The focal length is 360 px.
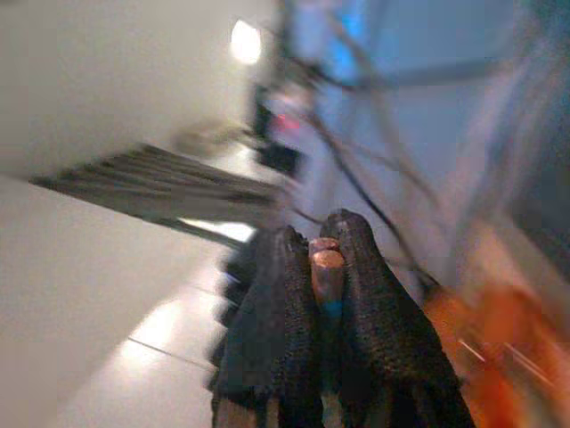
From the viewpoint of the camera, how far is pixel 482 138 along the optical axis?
0.417m

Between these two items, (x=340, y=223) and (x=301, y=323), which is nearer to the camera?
(x=301, y=323)

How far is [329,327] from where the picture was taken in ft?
0.237

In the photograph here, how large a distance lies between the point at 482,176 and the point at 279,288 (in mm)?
428

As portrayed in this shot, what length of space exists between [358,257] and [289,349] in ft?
0.081

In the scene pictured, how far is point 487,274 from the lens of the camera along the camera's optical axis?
0.359m

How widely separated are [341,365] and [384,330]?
0.013 metres

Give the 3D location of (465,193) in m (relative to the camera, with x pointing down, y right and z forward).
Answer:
(-0.028, 0.218, 0.439)

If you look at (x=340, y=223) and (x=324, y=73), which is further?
(x=324, y=73)

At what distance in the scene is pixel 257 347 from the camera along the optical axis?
61 mm

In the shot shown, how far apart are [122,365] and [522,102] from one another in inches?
37.52

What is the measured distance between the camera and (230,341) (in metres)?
0.064

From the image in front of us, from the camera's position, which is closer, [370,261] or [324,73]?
[370,261]

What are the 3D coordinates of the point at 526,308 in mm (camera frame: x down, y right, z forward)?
(71, 187, 280)

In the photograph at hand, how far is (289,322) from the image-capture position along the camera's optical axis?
64mm

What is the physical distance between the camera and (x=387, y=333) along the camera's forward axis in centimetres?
6.0

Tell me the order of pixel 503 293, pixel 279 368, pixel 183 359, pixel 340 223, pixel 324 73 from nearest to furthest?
pixel 279 368
pixel 340 223
pixel 503 293
pixel 324 73
pixel 183 359

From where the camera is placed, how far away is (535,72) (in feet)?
1.193

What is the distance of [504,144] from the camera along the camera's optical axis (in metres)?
0.392

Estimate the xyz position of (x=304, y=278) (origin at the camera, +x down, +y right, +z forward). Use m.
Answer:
(0.013, 0.004, 0.074)

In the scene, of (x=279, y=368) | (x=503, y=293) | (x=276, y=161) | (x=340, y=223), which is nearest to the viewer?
(x=279, y=368)
